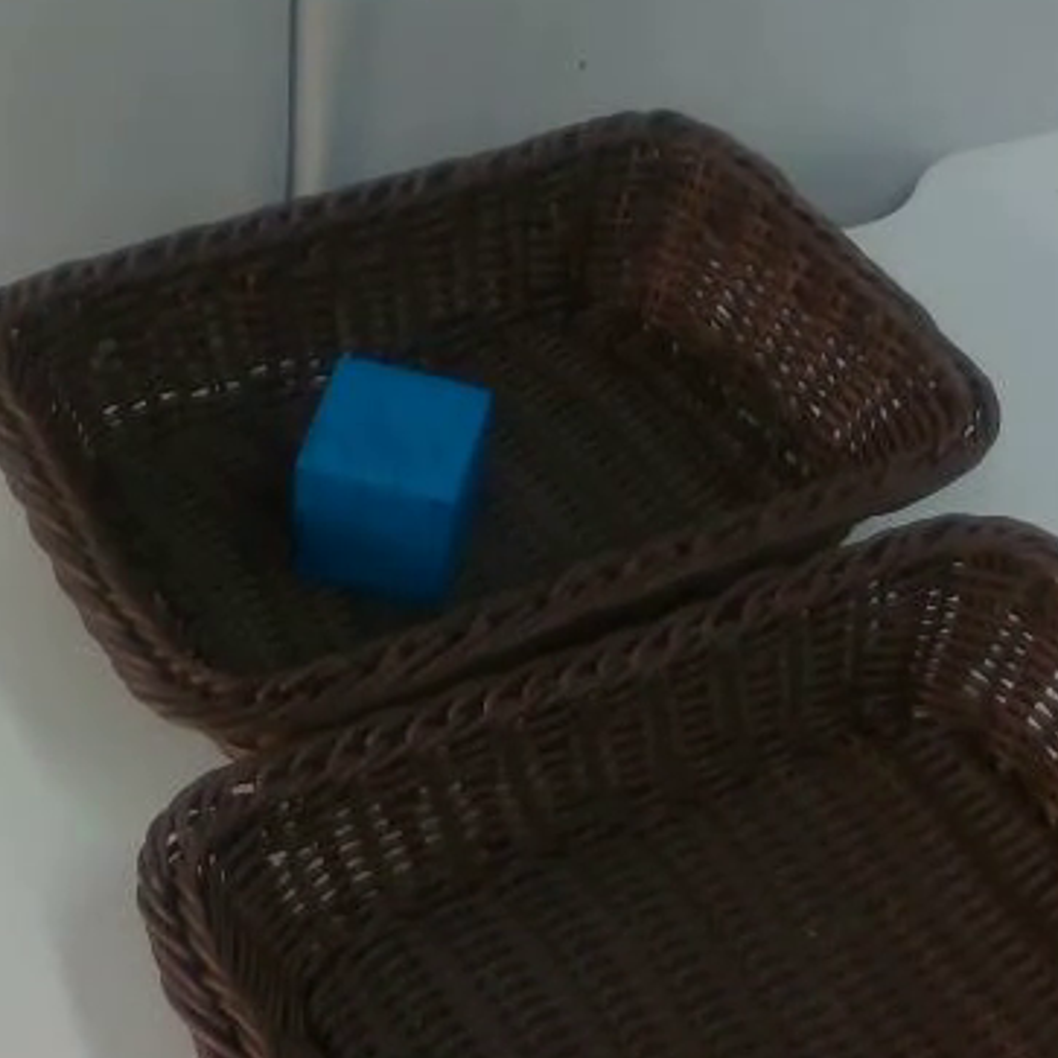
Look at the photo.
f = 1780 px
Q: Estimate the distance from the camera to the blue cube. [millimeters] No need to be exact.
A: 525
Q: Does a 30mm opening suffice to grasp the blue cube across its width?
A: Nope.
